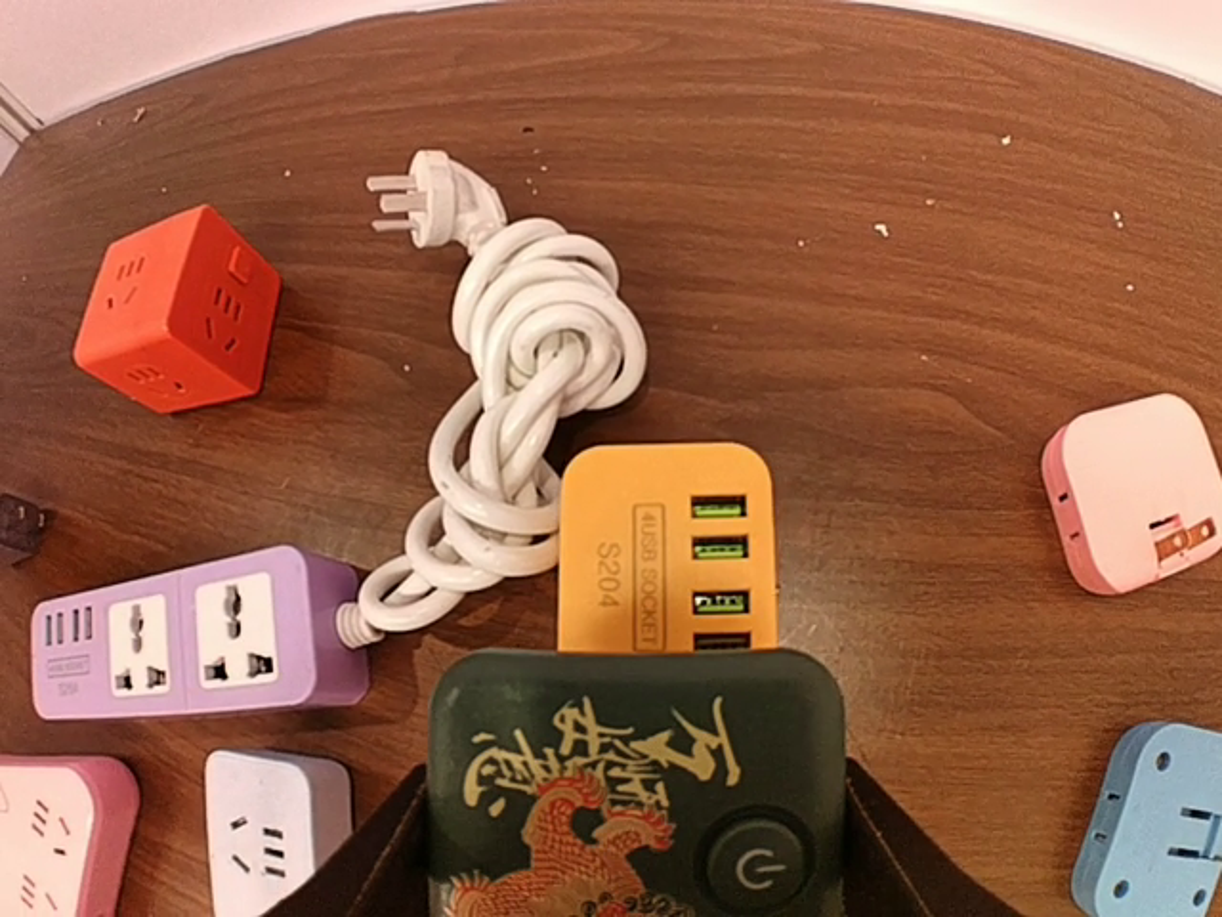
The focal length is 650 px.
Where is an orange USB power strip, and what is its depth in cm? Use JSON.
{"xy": [669, 545], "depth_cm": 14.3}
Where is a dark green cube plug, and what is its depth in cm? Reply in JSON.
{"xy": [640, 784], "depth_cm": 7.2}
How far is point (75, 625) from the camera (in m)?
0.183
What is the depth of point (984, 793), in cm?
15.2
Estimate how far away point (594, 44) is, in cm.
27.6
